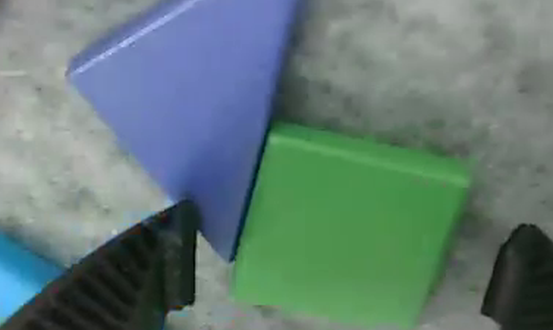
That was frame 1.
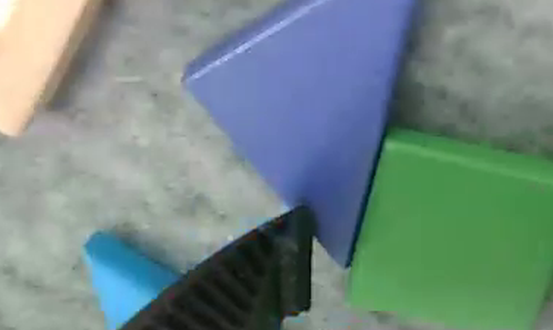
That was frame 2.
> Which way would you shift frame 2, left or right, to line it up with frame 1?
left
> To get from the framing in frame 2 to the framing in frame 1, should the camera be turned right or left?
right
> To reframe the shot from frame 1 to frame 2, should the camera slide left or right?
left
